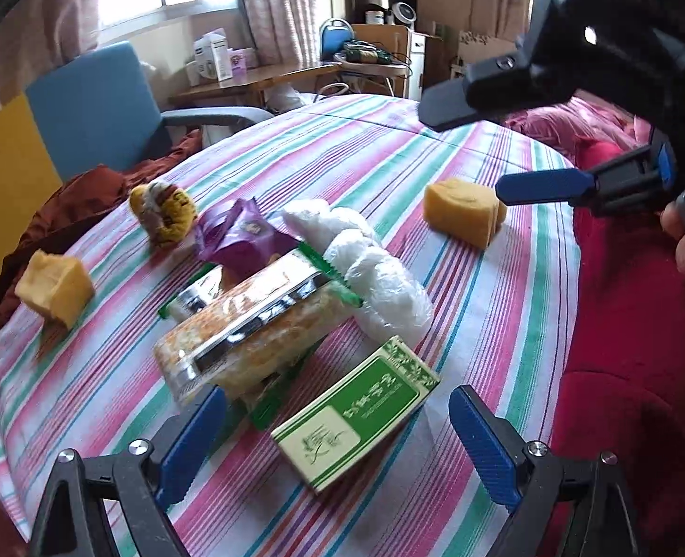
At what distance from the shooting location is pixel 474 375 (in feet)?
0.477

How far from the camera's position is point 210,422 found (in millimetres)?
88

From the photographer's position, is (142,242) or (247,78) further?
(247,78)

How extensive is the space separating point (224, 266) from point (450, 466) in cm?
17.5

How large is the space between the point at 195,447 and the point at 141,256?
8.92 inches

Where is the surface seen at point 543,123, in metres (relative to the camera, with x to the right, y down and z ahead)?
(0.611, -0.488, 0.634)

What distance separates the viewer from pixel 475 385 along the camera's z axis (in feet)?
0.463

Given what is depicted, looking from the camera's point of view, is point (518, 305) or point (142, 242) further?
point (142, 242)

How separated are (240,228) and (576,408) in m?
0.225

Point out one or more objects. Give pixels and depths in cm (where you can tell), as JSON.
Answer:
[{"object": "striped tablecloth", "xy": [433, 152], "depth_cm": 35.0}, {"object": "red cover", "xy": [622, 327]}, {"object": "yellow snack bag", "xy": [164, 211], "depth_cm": 21.2}, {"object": "cracker packet", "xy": [249, 331], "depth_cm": 12.5}, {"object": "green box", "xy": [357, 417], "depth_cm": 10.5}, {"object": "purple packet", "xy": [240, 236], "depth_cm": 17.9}]

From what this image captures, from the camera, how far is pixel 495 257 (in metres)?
0.210

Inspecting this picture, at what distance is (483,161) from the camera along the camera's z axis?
13.35 inches

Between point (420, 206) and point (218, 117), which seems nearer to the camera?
point (420, 206)

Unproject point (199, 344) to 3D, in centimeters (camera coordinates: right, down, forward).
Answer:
(-6.8, 3.0, 12.3)

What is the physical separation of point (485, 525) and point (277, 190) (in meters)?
0.316

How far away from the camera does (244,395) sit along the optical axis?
132 mm

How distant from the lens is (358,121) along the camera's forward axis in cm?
43.5

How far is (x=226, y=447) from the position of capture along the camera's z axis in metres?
0.122
